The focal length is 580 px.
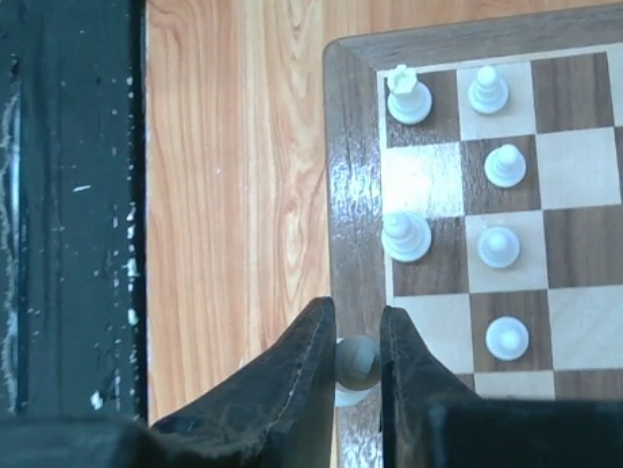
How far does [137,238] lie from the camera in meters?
0.295

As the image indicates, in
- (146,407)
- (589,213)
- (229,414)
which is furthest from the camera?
(146,407)

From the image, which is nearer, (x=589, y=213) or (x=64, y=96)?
(x=589, y=213)

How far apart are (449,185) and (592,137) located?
5.8 centimetres

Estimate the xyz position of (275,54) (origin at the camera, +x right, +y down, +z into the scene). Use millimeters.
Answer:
(-17, -87, 288)

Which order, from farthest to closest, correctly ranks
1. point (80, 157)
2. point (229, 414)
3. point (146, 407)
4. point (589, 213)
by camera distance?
point (80, 157) → point (146, 407) → point (589, 213) → point (229, 414)

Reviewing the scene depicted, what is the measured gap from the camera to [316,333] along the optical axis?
118 millimetres

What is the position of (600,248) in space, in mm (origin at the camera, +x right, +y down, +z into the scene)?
(110, 5, 208)

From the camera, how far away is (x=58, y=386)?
295 millimetres

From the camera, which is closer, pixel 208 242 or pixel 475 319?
pixel 475 319

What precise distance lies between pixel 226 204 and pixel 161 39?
95mm

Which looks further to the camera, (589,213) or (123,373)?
(123,373)

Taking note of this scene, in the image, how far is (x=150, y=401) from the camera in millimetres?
280

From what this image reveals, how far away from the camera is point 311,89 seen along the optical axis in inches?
11.00

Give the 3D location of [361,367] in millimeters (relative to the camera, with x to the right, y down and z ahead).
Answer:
(12, 31, 132)

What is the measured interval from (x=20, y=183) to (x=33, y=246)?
0.034 metres

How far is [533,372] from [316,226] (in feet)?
0.375

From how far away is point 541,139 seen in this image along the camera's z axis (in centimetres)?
22.0

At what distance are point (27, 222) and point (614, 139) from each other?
0.279 m

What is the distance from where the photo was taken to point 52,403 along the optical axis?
0.294 m

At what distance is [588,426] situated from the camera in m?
0.032

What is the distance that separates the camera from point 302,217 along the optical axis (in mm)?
272

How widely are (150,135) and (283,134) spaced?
6.9 cm
